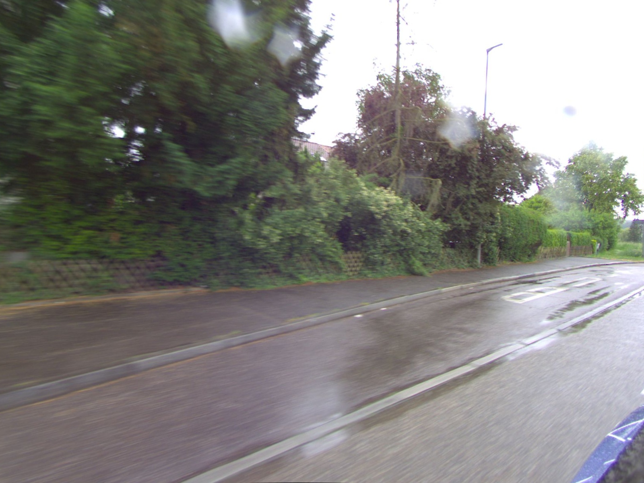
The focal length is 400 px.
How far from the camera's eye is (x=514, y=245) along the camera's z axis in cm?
1848

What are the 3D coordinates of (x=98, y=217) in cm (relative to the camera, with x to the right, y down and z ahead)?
(-387, -40, 671)

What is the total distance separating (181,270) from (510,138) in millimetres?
11711

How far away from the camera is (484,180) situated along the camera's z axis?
1443 centimetres

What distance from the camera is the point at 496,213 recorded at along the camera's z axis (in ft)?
53.8

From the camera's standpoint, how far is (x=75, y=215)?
667 cm

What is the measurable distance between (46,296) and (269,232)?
400 cm

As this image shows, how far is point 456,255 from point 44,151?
13.0 metres

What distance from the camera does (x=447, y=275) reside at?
40.4 feet

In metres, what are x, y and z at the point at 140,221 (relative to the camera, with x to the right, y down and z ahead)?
(-3.31, -0.35, 7.11)

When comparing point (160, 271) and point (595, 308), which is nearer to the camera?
point (160, 271)

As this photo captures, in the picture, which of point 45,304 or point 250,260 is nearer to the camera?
point 45,304

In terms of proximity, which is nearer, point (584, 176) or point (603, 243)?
point (603, 243)

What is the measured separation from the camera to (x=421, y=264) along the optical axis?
13.1 meters

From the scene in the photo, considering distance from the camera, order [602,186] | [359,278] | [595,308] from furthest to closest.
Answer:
[602,186] > [359,278] > [595,308]

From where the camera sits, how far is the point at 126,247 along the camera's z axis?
699 centimetres

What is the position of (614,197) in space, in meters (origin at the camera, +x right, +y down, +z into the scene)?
(29.98, -4.43, 42.86)

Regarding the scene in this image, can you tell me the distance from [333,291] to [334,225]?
13.9 feet

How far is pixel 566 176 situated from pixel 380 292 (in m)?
47.7

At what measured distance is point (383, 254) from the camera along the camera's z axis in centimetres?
1138

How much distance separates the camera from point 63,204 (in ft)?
20.4

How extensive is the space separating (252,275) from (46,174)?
4.14 metres

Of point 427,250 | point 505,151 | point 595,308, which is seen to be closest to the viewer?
point 595,308
